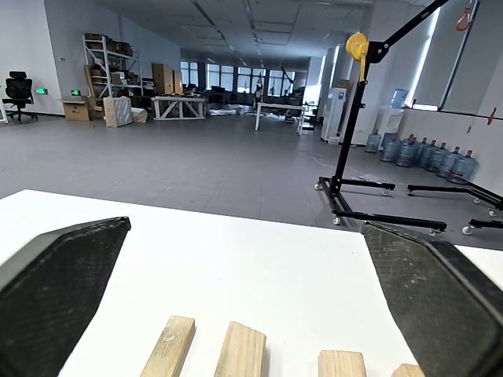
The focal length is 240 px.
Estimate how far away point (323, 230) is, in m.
0.436
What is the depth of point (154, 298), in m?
0.268
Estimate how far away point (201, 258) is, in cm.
33.7
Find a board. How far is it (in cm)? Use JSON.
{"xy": [167, 359], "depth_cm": 20.1}
